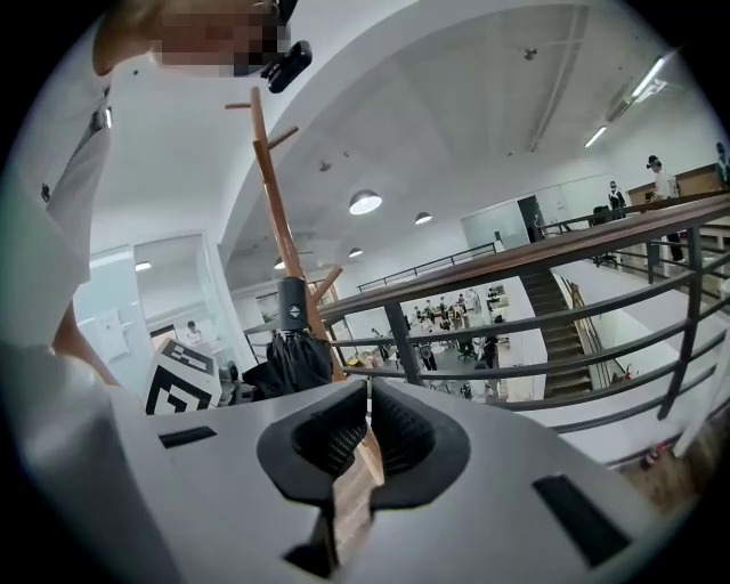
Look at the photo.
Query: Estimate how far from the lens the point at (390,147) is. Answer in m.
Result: 2.925
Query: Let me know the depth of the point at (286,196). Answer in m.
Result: 3.390
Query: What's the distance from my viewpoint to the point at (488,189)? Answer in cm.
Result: 428.0
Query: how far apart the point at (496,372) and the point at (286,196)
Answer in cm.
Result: 448.9
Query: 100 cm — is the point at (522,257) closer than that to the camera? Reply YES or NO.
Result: YES
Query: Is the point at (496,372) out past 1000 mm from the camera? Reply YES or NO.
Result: NO
